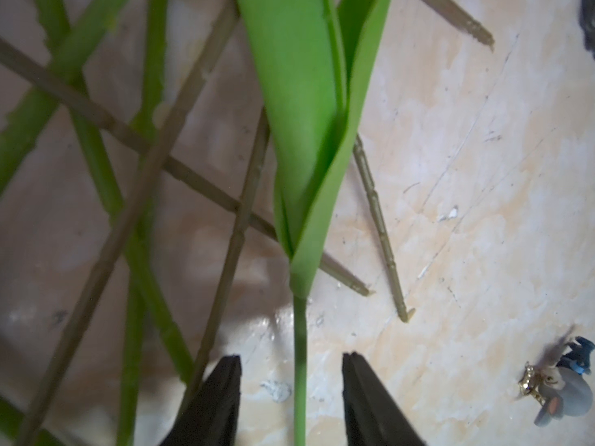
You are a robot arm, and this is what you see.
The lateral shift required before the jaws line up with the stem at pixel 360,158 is 2.8 cm to the right.
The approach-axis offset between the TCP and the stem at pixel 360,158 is 4.7 cm.
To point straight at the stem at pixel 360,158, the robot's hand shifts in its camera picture up.
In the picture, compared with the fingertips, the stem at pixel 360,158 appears higher.
